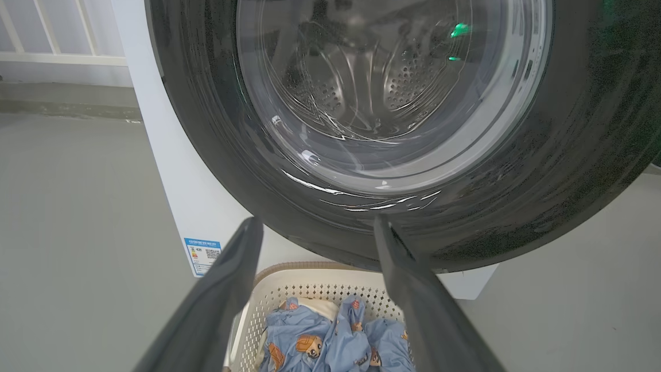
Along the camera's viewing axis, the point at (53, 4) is 0.971 metres out.
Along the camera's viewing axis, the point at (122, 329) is 0.497 metres out.
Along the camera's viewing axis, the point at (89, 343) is 0.473 metres out.
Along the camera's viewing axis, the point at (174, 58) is 0.303 metres out.
